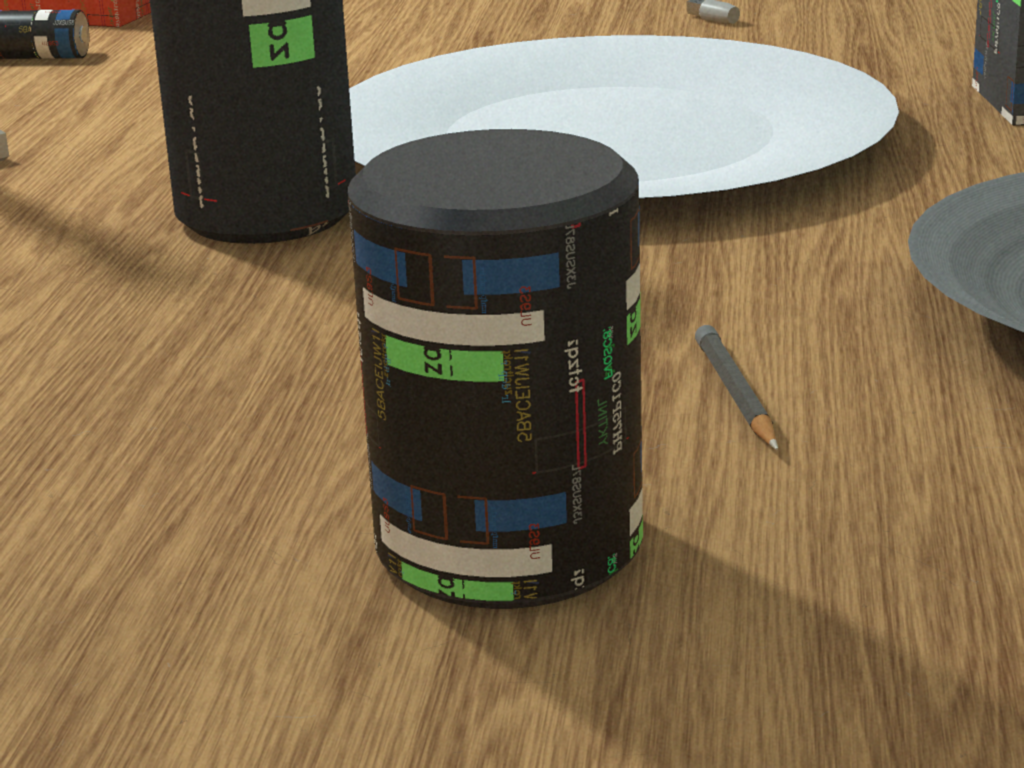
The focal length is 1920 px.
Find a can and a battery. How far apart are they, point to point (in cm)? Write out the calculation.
Can: at (501, 363), depth ≈ 46.9 cm
Battery: at (43, 34), depth ≈ 103.2 cm
Offset in the image plane ≈ 30.9 cm
Depth offset = 103.2 - 46.9 = 56.3 cm
Distance = sqrt(offset in the image plane^2 + depth offset^2) = sqrt(30.9^2 + 56.3^2) = 64.2 cm
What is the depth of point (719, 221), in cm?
76.9
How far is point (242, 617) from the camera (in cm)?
50.4
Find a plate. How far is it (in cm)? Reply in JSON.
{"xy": [640, 105], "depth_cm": 90.9}
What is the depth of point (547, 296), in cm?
46.4
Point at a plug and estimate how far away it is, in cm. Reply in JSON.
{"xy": [713, 11], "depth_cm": 105.9}
